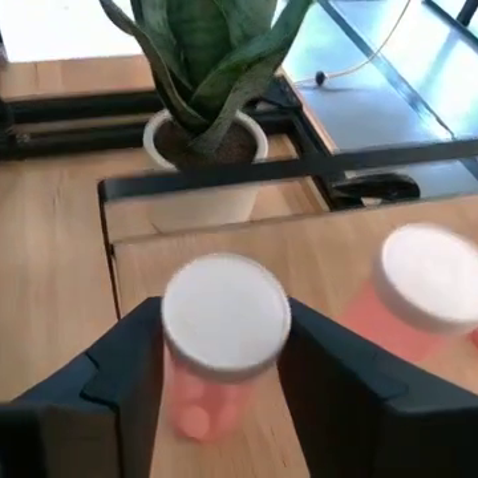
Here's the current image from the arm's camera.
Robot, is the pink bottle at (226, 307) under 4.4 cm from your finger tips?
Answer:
Yes.
